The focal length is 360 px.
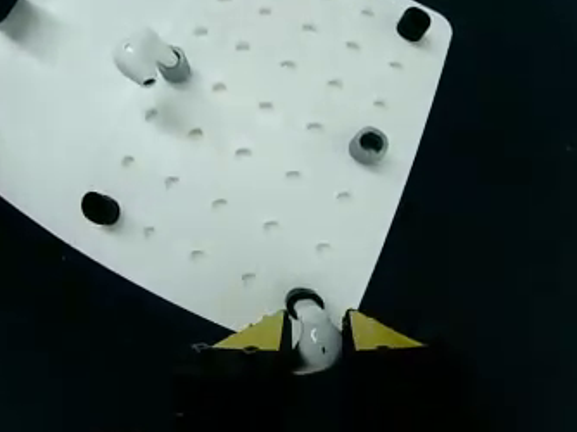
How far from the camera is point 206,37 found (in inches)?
5.26

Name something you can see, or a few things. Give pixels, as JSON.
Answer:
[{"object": "small white earbud", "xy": [315, 344]}]

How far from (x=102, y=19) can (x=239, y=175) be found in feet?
0.32

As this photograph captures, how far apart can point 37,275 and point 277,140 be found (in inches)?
4.70

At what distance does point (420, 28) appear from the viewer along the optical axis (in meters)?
0.13

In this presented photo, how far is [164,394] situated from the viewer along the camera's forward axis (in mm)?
130

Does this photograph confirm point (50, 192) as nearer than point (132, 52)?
No

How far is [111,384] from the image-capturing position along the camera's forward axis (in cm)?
12.9

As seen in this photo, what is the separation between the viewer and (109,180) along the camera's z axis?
128 millimetres

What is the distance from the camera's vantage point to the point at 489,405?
0.14 metres

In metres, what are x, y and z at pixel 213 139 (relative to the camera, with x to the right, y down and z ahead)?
(-0.028, -0.028, 0.131)

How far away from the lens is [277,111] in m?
0.13

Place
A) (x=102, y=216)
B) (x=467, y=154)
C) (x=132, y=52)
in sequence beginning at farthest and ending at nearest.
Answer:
(x=467, y=154), (x=102, y=216), (x=132, y=52)

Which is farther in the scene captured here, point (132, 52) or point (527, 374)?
point (527, 374)

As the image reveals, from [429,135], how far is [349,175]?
4.2 cm

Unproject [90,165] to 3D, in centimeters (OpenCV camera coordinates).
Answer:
(-7.8, -1.8, 12.8)

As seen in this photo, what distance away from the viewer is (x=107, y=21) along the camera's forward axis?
13.2 centimetres

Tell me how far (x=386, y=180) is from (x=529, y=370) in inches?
4.72
